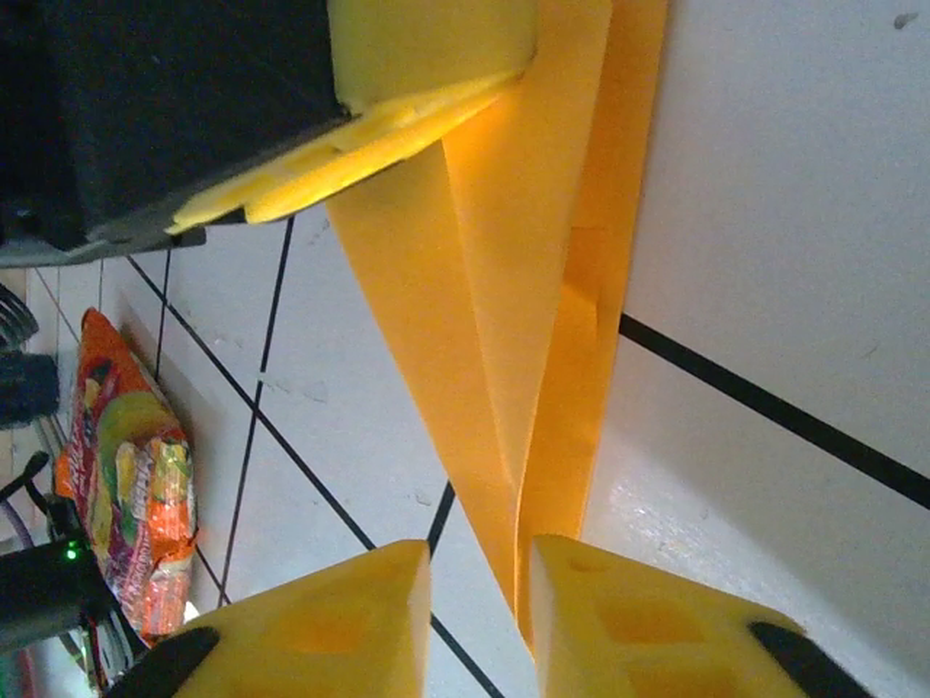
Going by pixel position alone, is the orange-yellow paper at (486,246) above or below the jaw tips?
above
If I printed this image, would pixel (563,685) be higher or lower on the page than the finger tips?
lower
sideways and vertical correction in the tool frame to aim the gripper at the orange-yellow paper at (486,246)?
right: 2 millimeters and up: 39 millimeters
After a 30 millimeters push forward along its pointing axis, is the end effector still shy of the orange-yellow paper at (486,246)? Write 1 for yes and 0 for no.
1
